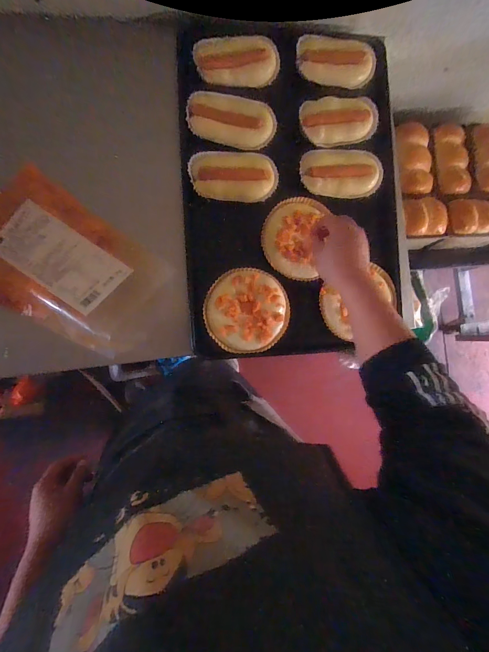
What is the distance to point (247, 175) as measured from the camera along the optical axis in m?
0.56

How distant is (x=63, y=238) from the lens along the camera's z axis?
1.599 ft

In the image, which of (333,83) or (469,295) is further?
(469,295)

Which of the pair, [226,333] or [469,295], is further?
[469,295]

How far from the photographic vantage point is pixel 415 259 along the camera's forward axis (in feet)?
3.77

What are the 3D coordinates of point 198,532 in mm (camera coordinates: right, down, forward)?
(-34, 153, 236)

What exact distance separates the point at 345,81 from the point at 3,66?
591 millimetres

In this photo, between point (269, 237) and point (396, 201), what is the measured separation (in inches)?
11.00

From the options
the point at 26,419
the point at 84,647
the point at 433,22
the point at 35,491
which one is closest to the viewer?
the point at 84,647

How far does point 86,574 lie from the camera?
0.24m

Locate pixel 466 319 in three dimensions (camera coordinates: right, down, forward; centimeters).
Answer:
(108.2, -2.9, 155.2)

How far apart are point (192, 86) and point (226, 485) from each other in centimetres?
64.5

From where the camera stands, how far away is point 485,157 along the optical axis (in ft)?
2.98

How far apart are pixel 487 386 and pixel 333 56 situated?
1.77m

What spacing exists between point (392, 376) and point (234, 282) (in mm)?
295

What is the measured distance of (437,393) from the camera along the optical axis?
1.189ft

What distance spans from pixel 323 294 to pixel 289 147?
0.42m

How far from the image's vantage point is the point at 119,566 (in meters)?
0.23

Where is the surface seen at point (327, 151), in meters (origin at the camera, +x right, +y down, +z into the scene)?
(0.155, -0.326, 0.597)

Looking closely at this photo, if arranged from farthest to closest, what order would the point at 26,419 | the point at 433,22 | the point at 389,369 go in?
the point at 26,419, the point at 433,22, the point at 389,369

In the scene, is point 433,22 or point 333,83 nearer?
point 333,83

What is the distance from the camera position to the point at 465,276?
1570 millimetres

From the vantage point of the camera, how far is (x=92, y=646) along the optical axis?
18.8 centimetres
